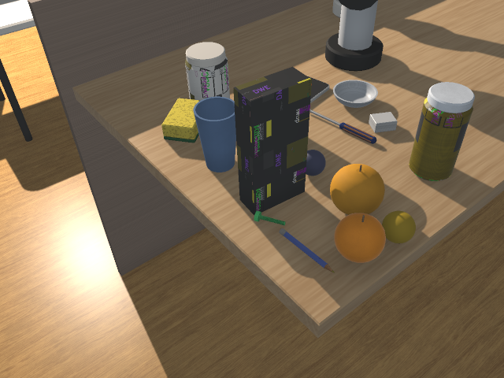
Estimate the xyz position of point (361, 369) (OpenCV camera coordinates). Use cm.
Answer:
(27.1, 44.7, 120.9)

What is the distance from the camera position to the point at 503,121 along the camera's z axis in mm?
844

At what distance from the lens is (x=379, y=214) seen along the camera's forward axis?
68.7cm

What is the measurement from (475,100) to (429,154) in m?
0.27

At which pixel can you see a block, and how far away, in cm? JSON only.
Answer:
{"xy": [383, 122], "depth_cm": 81.8}

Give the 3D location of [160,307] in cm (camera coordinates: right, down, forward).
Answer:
(-25.5, 32.9, 135.7)

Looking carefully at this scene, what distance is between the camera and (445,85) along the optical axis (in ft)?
2.22

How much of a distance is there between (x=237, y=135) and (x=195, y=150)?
0.615ft

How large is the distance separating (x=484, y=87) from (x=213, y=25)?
24.58 inches

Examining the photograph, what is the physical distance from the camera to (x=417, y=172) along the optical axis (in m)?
0.73

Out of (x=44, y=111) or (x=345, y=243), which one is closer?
(x=345, y=243)

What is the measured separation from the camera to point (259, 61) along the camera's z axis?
1.02 meters

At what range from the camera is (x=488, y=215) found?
5.201 feet

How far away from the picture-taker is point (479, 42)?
1062 mm

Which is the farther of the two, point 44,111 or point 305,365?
point 44,111

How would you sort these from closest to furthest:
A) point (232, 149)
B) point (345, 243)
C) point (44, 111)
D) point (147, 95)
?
point (345, 243)
point (232, 149)
point (147, 95)
point (44, 111)

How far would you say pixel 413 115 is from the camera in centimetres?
86.5

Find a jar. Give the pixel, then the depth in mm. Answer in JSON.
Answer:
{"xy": [207, 71], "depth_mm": 828}

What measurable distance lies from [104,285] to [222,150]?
33.71 inches
